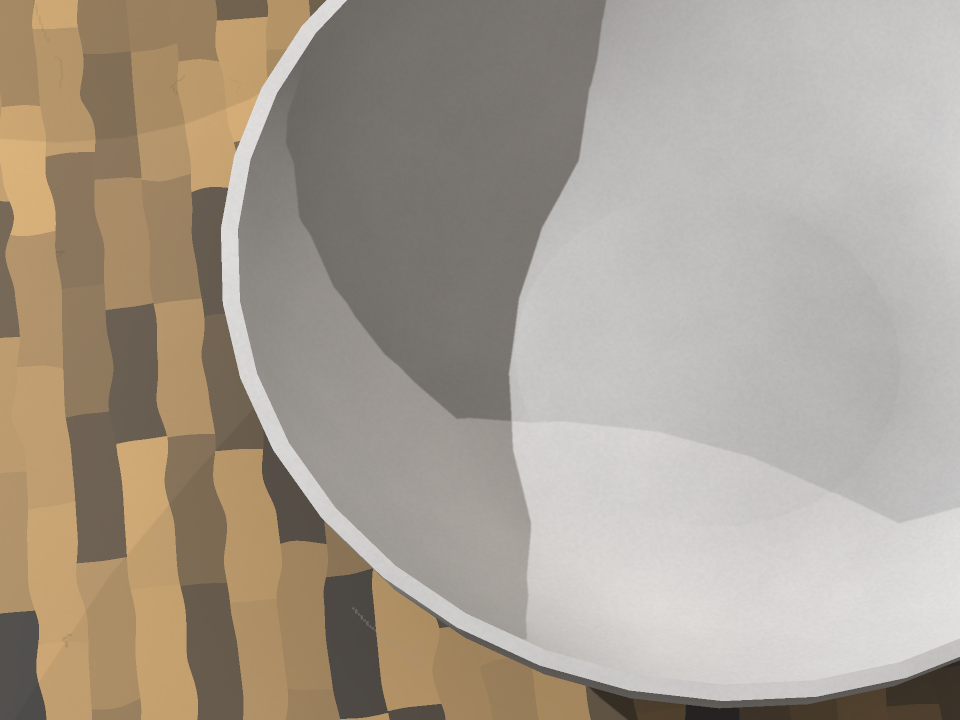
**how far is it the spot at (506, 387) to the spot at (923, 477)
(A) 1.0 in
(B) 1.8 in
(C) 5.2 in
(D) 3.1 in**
D

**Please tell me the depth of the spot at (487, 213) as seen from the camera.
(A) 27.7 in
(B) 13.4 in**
A

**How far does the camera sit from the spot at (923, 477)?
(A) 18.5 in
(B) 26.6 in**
B

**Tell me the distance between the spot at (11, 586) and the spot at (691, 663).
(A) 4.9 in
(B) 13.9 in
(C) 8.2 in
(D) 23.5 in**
A

